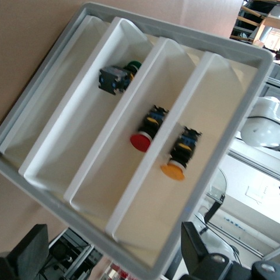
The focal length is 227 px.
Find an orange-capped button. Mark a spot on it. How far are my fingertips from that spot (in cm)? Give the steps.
Where the fingertips would meet: pixel (115, 228), depth ~ 16.4 cm
Orange-capped button: pixel (178, 158), depth ~ 34.9 cm
Forward = object depth - fingertip depth = 34.9 - 16.4 = 18.5 cm
Right of the fingertips ~ 8.4 cm
Down from the fingertips ~ -3.8 cm
Total distance = sqrt(forward**2 + right**2 + down**2) = sqrt(18.5**2 + 8.4**2 + (-3.8)**2) = 20.7 cm
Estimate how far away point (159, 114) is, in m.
0.377
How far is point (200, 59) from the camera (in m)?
0.308
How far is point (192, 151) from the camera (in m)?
0.348
